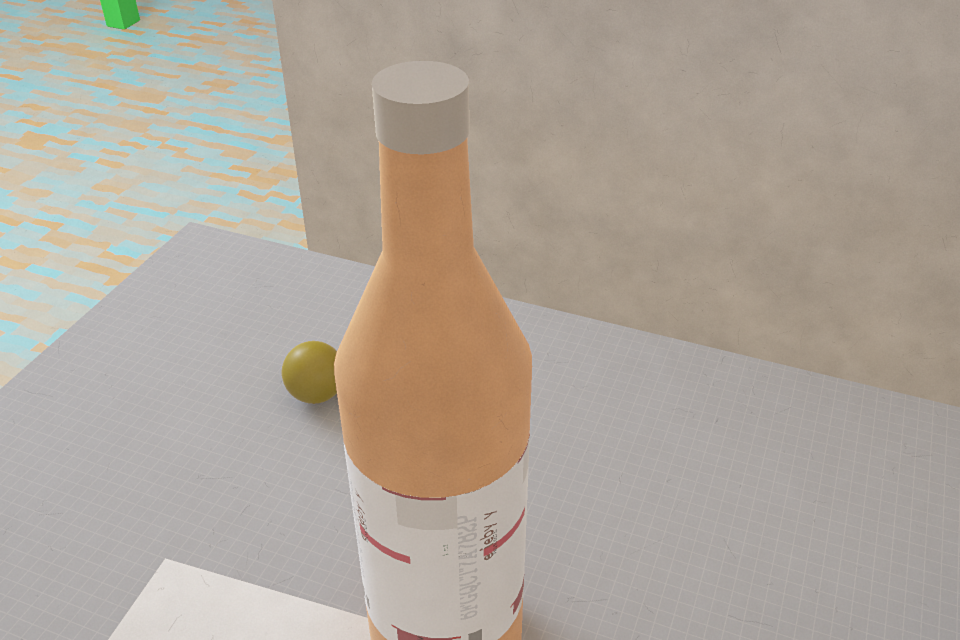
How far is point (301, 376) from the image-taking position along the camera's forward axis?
0.59 meters

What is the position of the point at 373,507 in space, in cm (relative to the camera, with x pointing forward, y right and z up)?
(38.3, -4.2, -7.4)

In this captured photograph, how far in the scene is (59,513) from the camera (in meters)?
0.55

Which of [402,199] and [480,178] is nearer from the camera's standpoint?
[402,199]

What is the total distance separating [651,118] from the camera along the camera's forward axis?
2.532 ft

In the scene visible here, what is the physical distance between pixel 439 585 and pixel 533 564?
13.3 centimetres

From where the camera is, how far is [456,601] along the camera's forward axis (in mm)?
409

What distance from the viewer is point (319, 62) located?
0.86 metres

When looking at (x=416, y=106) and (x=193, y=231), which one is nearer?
(x=416, y=106)

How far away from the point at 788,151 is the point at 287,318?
40.0cm

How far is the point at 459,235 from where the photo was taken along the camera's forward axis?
323mm

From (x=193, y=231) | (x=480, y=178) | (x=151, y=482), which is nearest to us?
(x=151, y=482)

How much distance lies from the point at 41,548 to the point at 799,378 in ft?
1.55

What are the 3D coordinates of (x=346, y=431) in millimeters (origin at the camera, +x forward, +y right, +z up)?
(372, -51, -43)

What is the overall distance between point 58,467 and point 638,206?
0.49 metres

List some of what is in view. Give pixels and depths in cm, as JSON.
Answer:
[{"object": "ball", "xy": [310, 372], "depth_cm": 59.4}]

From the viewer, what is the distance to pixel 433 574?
1.298 ft

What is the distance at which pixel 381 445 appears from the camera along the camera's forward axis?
0.35 metres
